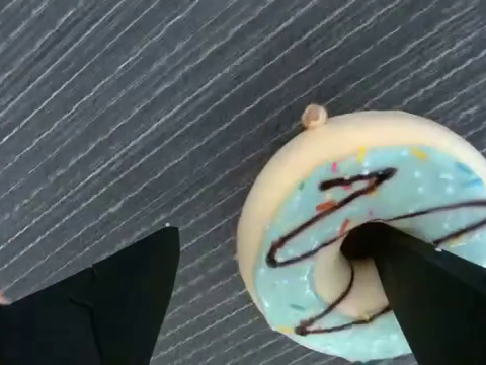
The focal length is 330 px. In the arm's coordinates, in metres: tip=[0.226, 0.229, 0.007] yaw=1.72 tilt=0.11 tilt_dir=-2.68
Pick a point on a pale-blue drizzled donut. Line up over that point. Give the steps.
Pale-blue drizzled donut: pixel (306, 223)
Spot straight below the gripper: (279, 242)
Offset right in the image: about 0.006 m
Offset up in the image: about 0.012 m
Image right, in the arm's axes = (cos(yaw), sin(yaw)) = (cos(1.72), sin(1.72)) = (-0.149, 0.989)
Image up, in the arm's axes = (-sin(yaw), cos(yaw)) = (-0.989, -0.149)
Move = offset right * image right + offset up * image up = 0.006 * (-0.149, 0.989) + 0.012 * (-0.989, -0.149) = (-0.013, 0.004) m
Target = tip + move = (0.226, 0.229) + (-0.013, 0.004) = (0.213, 0.233) m
Length of the move = sqrt((-0.013)^2 + 0.004^2) = 0.014 m
Already lined up (within 0.02 m)? 0.014 < 0.02, so yes
